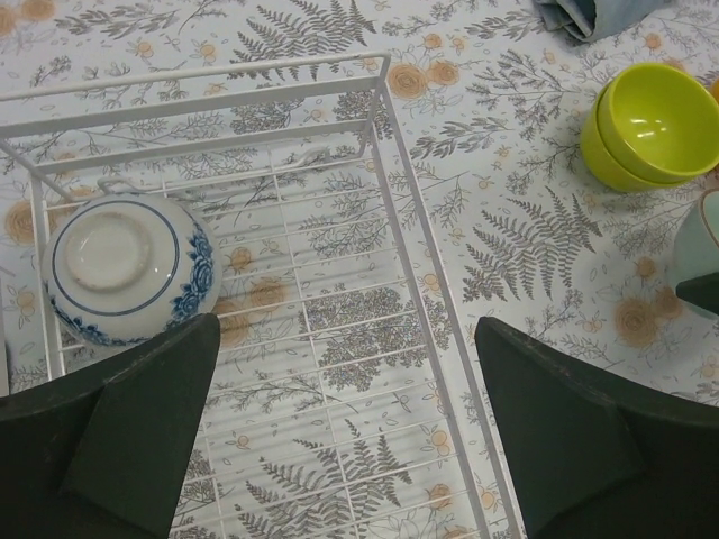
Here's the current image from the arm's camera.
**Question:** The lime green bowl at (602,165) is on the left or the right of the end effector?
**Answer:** Right!

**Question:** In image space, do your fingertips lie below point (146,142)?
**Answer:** Yes.

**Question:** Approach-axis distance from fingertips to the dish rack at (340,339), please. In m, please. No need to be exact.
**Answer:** 0.11m from the fingertips.

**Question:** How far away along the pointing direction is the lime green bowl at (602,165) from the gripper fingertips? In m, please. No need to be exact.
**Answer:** The lime green bowl at (602,165): 0.25m.

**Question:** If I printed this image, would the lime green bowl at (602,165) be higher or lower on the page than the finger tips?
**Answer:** In the image, the lime green bowl at (602,165) appears higher than the finger tips.

